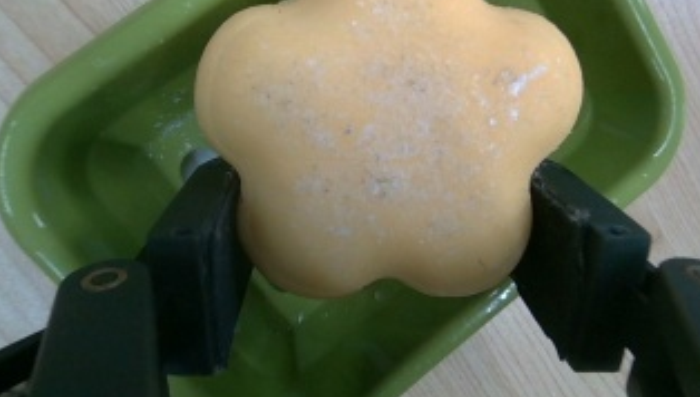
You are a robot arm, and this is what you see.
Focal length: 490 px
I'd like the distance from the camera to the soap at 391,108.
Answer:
6.0 centimetres, roughly.
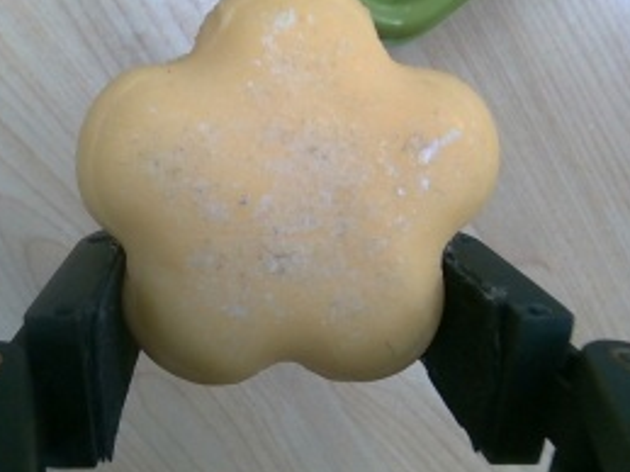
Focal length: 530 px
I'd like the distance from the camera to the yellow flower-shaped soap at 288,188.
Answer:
6.7 centimetres, roughly.
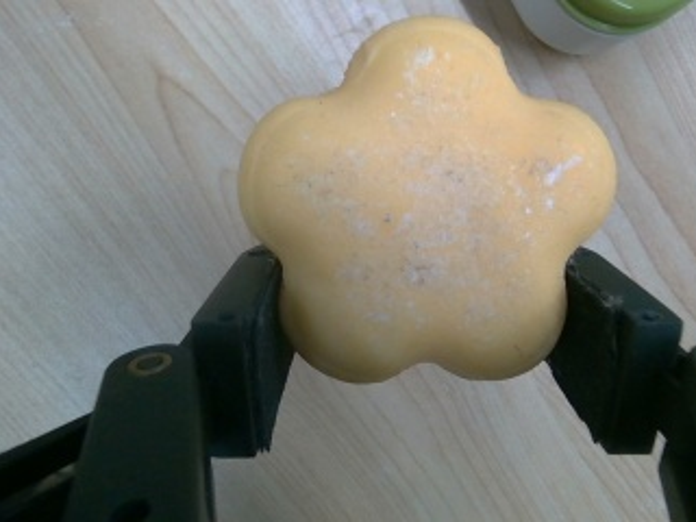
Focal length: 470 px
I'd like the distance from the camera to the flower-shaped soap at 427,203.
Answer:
6.2 centimetres, roughly.
